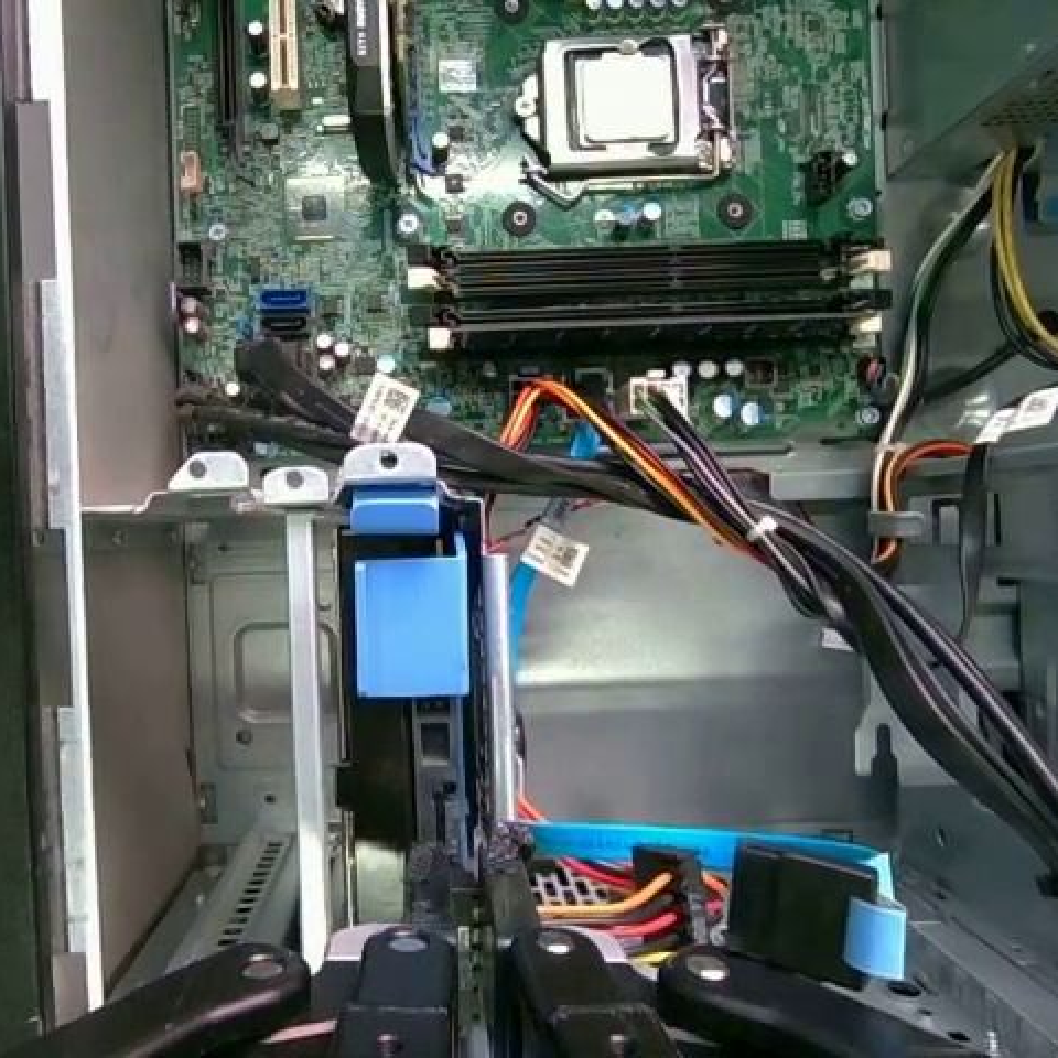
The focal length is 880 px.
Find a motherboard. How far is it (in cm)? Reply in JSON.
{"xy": [468, 199], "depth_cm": 30.4}
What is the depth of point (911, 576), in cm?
27.3
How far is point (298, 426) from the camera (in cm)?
25.0
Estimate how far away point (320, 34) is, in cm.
30.4
